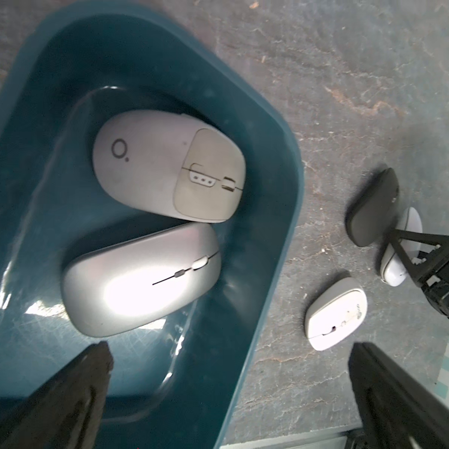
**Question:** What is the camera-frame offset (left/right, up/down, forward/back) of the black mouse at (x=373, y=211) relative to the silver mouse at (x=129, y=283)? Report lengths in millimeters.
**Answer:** Right: 244 mm; up: 47 mm; forward: 148 mm.

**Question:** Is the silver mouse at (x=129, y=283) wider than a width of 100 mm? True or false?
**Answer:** False.

